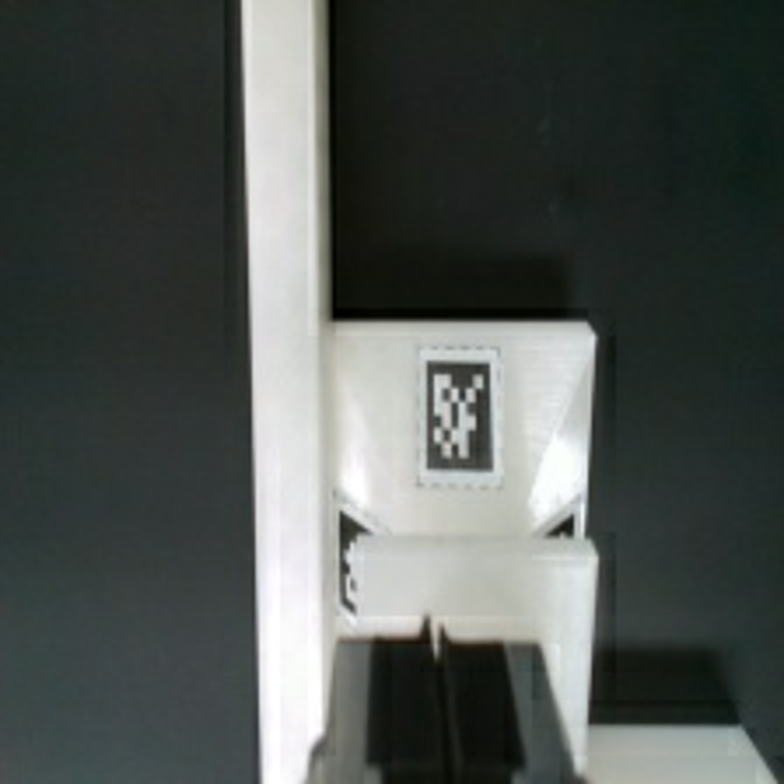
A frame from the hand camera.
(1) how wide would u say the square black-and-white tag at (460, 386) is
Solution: ~2.4 centimetres
